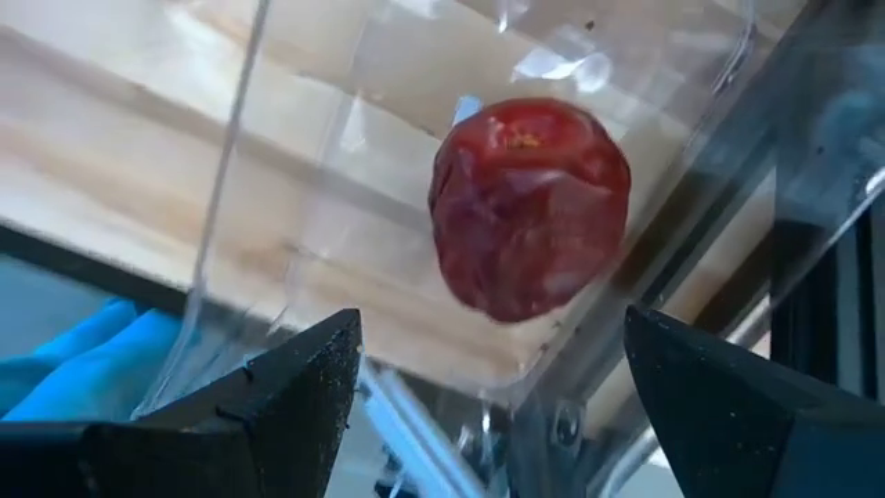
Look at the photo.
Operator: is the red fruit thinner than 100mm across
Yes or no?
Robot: yes
